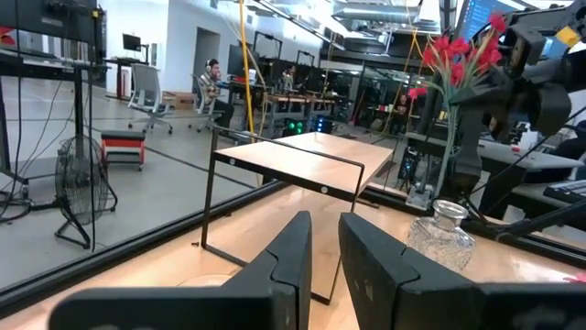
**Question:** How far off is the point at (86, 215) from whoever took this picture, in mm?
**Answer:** about 1811 millimetres

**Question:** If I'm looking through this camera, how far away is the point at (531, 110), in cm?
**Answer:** about 42.5 centimetres

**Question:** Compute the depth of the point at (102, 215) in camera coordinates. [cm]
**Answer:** about 198.6 centimetres

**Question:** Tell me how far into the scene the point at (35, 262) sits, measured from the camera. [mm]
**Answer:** about 1476 millimetres

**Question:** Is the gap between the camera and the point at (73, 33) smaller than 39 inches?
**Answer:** no

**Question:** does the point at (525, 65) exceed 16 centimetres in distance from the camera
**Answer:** yes

